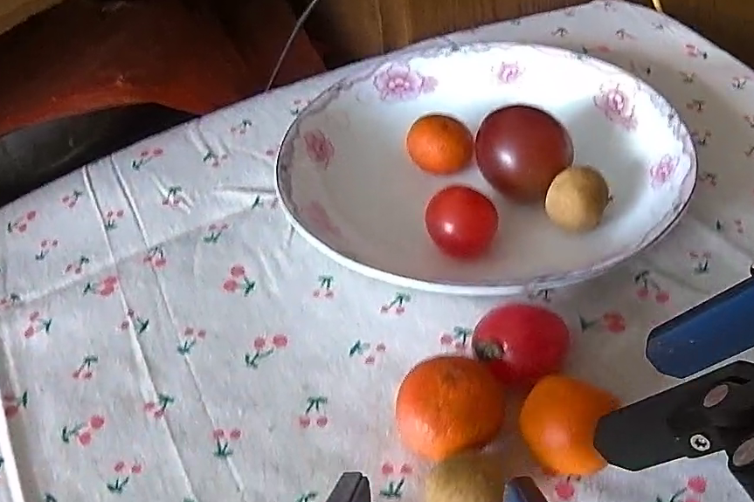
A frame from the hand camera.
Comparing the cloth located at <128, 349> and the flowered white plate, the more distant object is the flowered white plate.
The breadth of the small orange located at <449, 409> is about 34 mm.
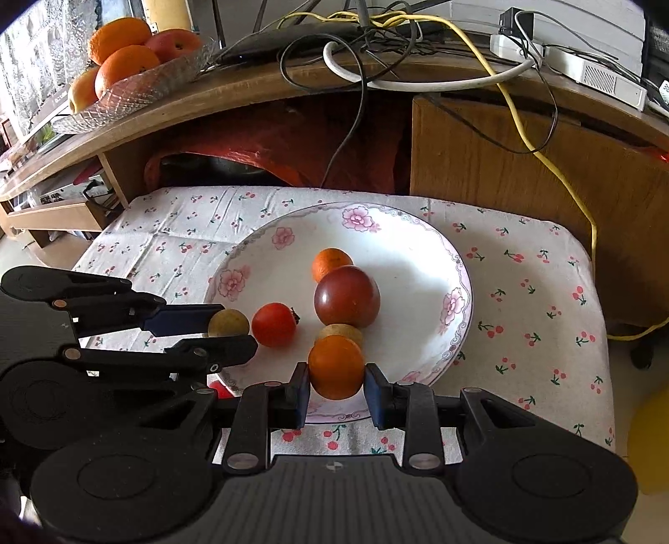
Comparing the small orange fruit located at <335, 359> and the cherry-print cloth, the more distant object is the cherry-print cloth.
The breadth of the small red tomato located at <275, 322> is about 29 mm.
